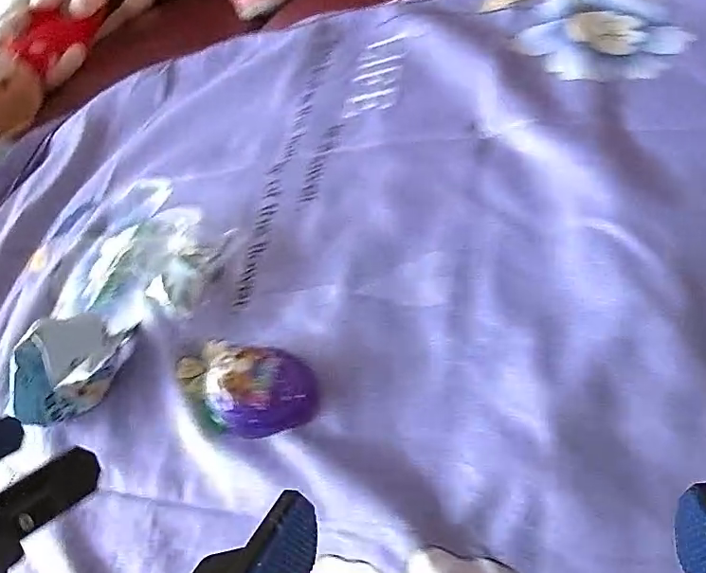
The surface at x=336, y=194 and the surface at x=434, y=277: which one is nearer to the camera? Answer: surface at x=434, y=277
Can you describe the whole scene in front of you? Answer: I see a lavender cloth printed with flowers and writing, spread out with some wrinkles. A shiny purple rounded object with a colourful picture on it lies near crumpled wrappers, one of them blue and white. Part of something red and tan shows in the top left corner, and dark and blue gripper parts are at the bottom edge.
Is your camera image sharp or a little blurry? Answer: A little blurry
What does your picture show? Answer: It shows a shiny purple rounded item and some crumpled wrappers lying on a lavender cloth with flowers and text printed on it.
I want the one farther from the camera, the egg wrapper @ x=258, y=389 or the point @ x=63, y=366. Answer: point @ x=63, y=366
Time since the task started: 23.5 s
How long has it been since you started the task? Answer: 23.5 seconds
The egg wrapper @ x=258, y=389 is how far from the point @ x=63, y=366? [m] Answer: 0.157
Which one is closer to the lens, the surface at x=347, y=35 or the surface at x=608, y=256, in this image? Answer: surface at x=608, y=256
